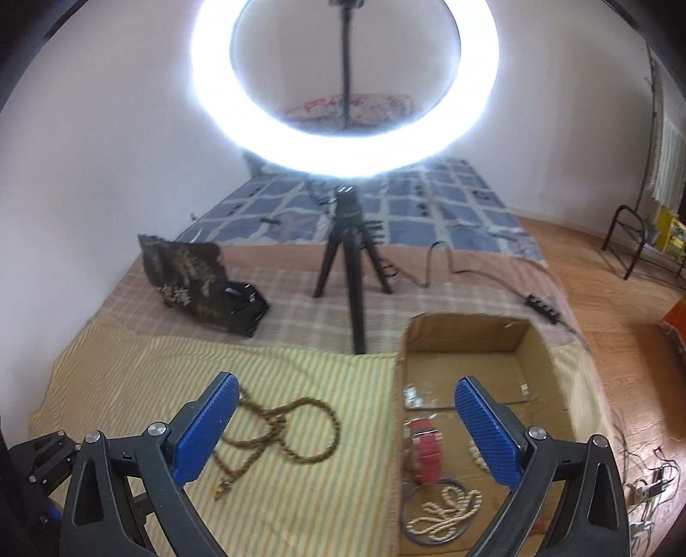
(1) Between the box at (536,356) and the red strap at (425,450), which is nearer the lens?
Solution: It looks like the red strap is nearer.
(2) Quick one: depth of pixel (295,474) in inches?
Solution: About 9 inches.
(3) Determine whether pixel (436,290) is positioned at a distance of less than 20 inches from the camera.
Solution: Yes
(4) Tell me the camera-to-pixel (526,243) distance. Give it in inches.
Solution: The camera is 21 inches from pixel (526,243).
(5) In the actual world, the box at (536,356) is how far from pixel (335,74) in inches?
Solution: Around 61 inches, point to point.
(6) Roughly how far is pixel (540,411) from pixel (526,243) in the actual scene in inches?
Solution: ~19 inches
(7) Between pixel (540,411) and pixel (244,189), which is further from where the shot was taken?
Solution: Pixel (244,189) is the farther one.
